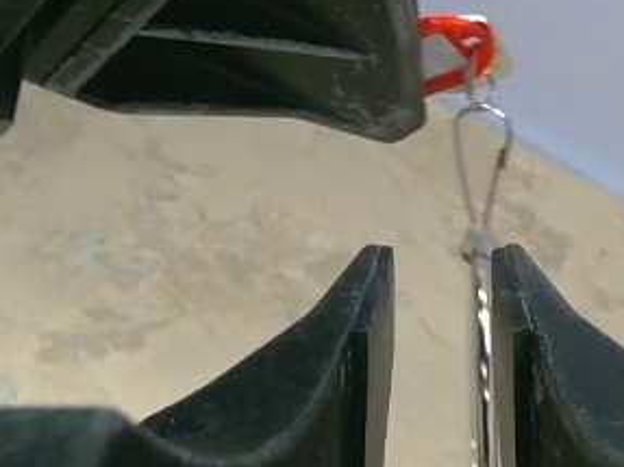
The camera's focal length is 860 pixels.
The surface at [109, 339] has a depth from the camera of 53 cm.
Comparing the surface at [377, 287] with the surface at [362, 105], the object at greater depth is the surface at [362, 105].
Between the surface at [288, 415] and the surface at [368, 5], the one that lies farther from the camera is the surface at [368, 5].
Going straight from the surface at [377, 287] to the surface at [362, 105] covers 6 cm.
The photo places the surface at [309, 257] at a depth of 59 cm.
The distance between the camera and the surface at [301, 292] comes out to 57 cm.
